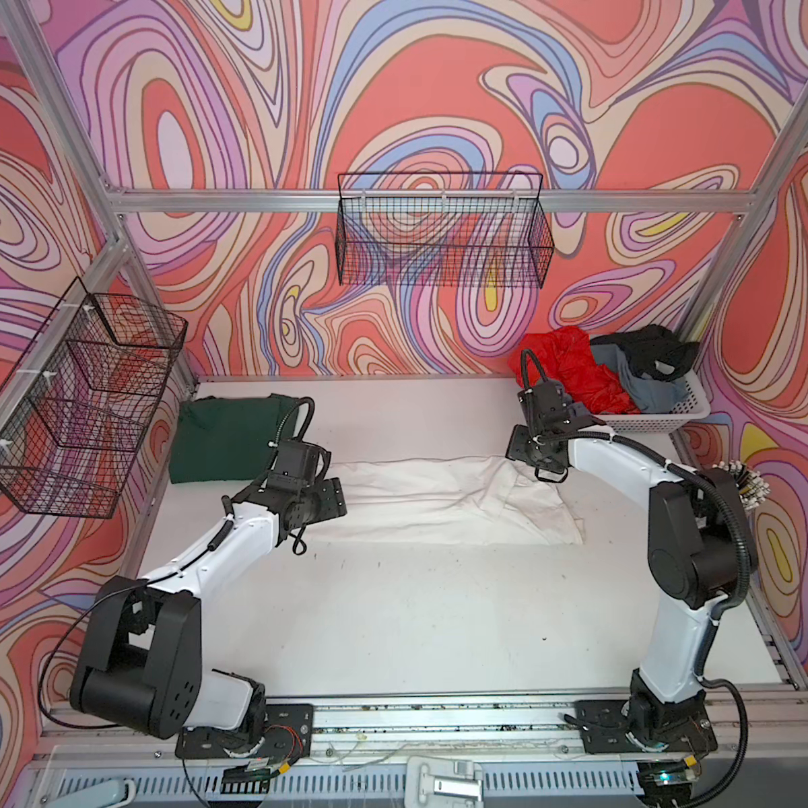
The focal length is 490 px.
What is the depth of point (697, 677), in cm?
60.0
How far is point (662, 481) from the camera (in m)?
0.56
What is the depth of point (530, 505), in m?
0.99
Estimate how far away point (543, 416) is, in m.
0.79
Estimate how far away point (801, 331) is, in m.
0.84
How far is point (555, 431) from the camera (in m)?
0.73
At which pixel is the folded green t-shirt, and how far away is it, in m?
(207, 444), 1.087 m
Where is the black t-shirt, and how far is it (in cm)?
(656, 353), 113.5 cm
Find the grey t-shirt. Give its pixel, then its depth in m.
(648, 394), 1.076 m
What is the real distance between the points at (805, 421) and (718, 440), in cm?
24.4
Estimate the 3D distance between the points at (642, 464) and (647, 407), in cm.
54.4
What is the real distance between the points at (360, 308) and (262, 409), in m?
0.33
